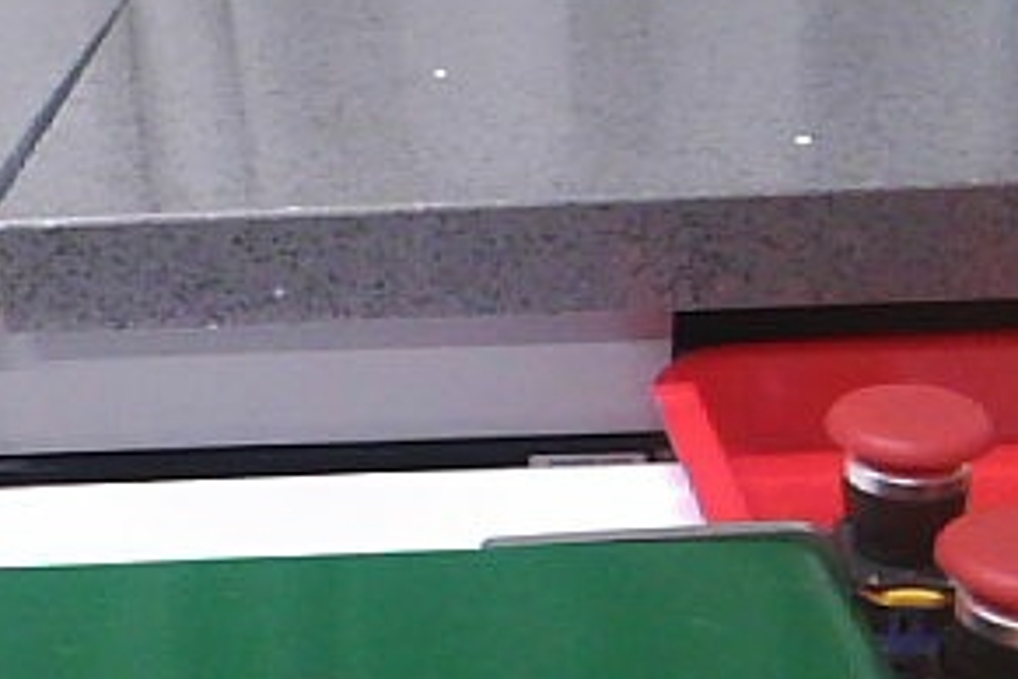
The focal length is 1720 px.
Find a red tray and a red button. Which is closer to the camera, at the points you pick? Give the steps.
Red tray: pixel (743, 411), depth ≈ 56.1 cm
Red button: pixel (897, 428), depth ≈ 41.5 cm
Comparison: 41.5 < 56.1
Answer: red button
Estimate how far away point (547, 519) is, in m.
0.54
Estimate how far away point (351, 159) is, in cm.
58.0
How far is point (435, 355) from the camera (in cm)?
56.5
